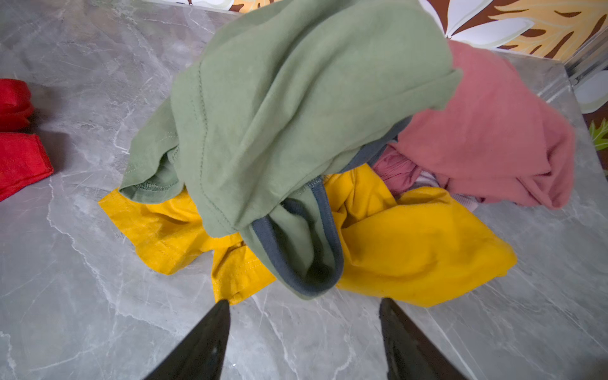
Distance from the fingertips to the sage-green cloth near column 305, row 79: 0.114 meters.
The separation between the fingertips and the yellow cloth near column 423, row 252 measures 0.125 meters.
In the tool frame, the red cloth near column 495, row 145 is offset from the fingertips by 0.195 meters to the right, 0.028 meters up and 0.146 meters forward.
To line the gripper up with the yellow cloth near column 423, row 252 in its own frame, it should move 0.098 meters to the right and 0.033 meters down.
